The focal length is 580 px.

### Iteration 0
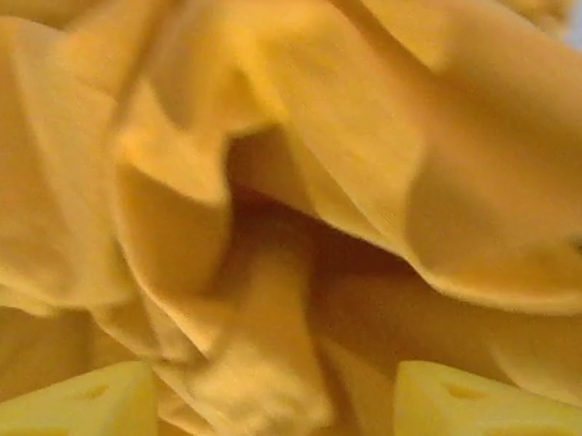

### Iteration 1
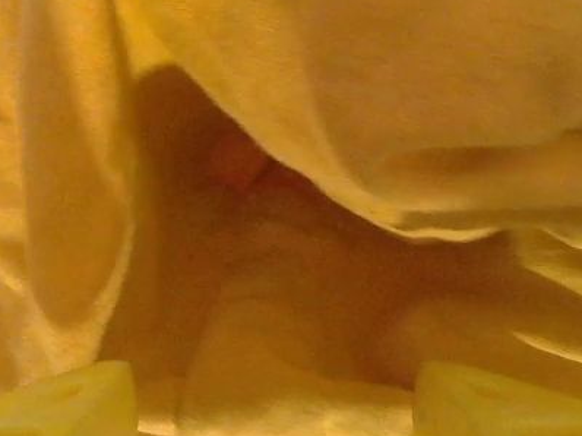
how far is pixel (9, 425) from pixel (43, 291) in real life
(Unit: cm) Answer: They're about 3.2cm apart.
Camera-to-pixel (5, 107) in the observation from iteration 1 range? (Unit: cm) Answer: 10.4cm, roughly.
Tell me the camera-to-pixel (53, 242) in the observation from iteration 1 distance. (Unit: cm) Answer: Its depth is about 9.4cm.
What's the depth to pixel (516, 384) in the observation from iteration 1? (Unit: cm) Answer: It's roughly 7.8cm from the lens.
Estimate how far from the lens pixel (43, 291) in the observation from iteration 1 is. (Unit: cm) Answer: It's about 9.6cm away.
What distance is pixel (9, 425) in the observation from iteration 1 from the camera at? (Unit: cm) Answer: It's roughly 6.8cm from the lens.
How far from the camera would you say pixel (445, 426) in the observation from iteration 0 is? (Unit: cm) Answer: It's 7.2cm away.
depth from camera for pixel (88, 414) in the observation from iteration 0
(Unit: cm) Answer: 7.0cm, roughly.
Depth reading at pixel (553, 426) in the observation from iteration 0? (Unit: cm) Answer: Maybe 6.9cm.
